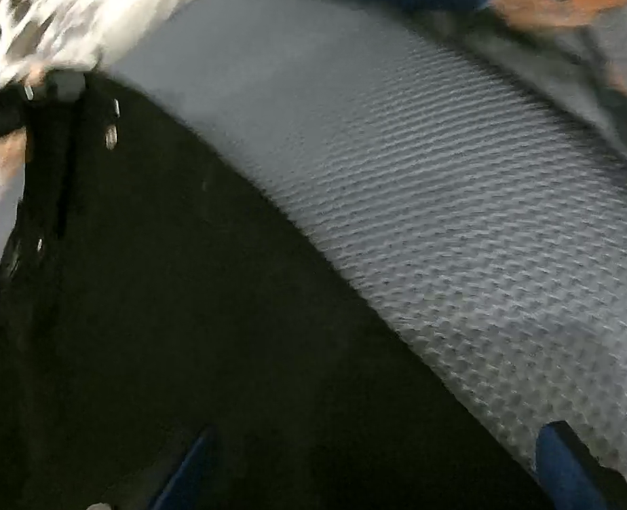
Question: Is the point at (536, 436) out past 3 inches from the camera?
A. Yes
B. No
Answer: A

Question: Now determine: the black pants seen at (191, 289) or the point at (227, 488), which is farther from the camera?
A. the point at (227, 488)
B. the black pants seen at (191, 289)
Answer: B

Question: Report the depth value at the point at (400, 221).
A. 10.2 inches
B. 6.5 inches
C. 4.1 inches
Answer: B

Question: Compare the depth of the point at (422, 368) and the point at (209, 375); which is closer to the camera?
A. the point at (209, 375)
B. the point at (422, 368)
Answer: B

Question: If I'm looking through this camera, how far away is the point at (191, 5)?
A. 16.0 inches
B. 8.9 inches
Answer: A

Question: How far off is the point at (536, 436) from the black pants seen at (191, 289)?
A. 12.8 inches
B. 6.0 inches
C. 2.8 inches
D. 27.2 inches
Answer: B

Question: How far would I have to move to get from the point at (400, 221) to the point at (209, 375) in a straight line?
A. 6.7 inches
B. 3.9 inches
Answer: B

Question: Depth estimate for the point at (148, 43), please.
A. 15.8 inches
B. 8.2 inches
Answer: A

